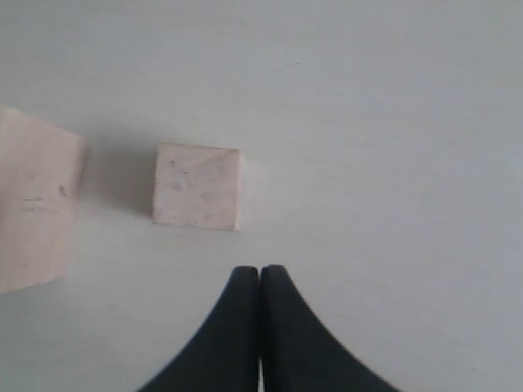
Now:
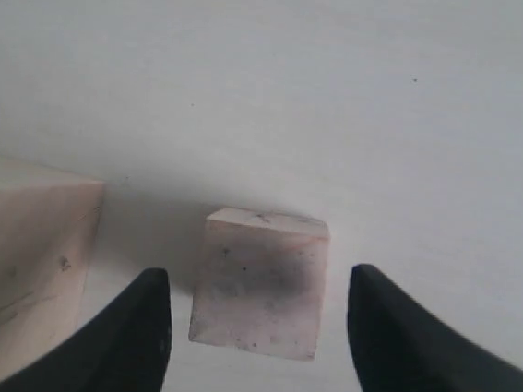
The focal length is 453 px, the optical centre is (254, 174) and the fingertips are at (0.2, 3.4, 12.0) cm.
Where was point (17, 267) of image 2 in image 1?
[34, 174]
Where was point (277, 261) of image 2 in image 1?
[207, 166]
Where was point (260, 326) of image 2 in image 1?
[198, 209]
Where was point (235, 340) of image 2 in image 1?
[182, 220]
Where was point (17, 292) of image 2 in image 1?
[33, 194]
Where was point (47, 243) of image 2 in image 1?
[52, 168]
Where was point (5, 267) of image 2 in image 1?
[27, 171]
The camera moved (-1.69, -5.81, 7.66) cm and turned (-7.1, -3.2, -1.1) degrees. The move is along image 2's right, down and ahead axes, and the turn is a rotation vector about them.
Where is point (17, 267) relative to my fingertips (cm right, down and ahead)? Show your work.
Same point in image 1: (34, 174)
Lens distortion: small
Corrected for the turn = (34, 174) rotated by (7.1, 3.2, 1.1) degrees = (63, 114)
Disparity in y = 114 - 267 = -153 px
Pixels from centre = 114 - 174 = -60 px
Depth = (focal length * move down - pixels from centre * move ahead) / disparity = (453 * (-5.81) - (-60) * 7.66) / (-153) = (-2631.93 - (-459.6)) / (-153) = -2172.33 / (-153) = 14.2 cm
Right of the camera = (x - centre x) * depth / focal length = (17 - 254) * 14.2 / 453 = -7.4 cm
Down from the camera = (y - centre y) * depth / focal length = (267 - 174) * 14.2 / 453 = 2.9 cm
From the fingertips = (right, down, depth) - fingertips = (-7.4, 2.9, 14.2) - (0.2, 3.4, 12.0) = (-7.6, -0.5, 2.2) cm
Between the fingers? no
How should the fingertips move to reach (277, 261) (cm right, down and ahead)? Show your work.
Same point in image 1: (207, 166)
Lens distortion: small
Corrected for the turn = (207, 166) rotated by (7.1, 3.2, 1.1) degrees = (233, 109)
Disparity in y = 109 - 261 = -152 px
Pixels from centre = 109 - 174 = -65 px
Depth = (focal length * move down - pixels from centre * move ahead) / disparity = (453 * (-5.81) - (-65) * 7.66) / (-152) = (-2631.93 - (-497.9)) / (-152) = -2134.03 / (-152) = 14.0 cm
Right of the camera = (x - centre x) * depth / focal length = (277 - 254) * 14.0 / 453 = 0.7 cm
Down from the camera = (y - centre y) * depth / focal length = (261 - 174) * 14.0 / 453 = 2.7 cm
From the fingertips = (right, down, depth) - fingertips = (0.7, 2.7, 14.0) - (0.2, 3.4, 12.0) = (0.5, -0.7, 2.0) cm
Between the fingers? no
